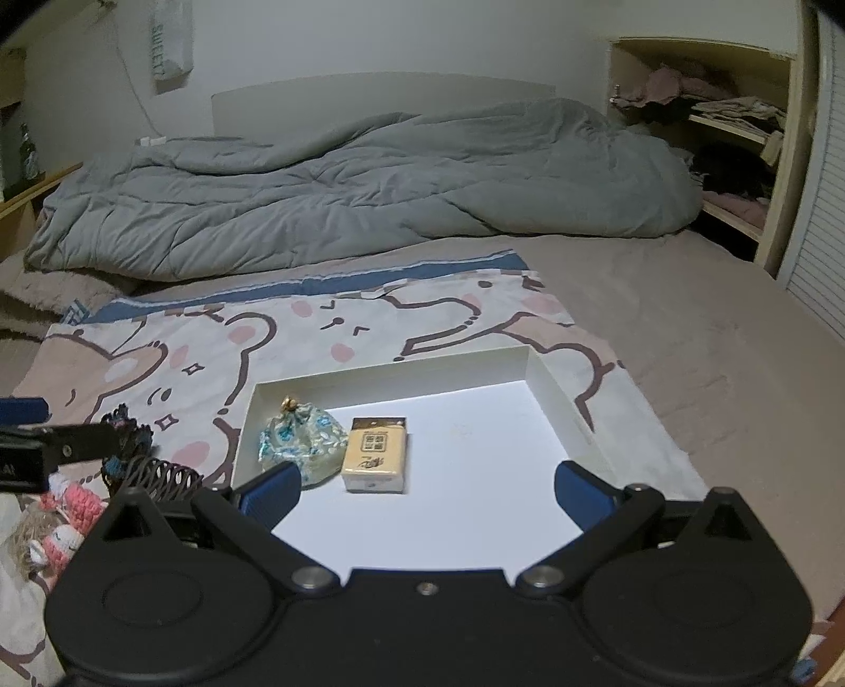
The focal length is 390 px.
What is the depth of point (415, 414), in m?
0.429
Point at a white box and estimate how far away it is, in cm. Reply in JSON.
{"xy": [491, 420], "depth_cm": 42.0}
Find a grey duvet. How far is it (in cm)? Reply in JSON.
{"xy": [183, 208], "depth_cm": 72.4}
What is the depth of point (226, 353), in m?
0.512
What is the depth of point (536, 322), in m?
0.546
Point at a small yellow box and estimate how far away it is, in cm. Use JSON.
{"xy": [374, 463], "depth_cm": 34.2}
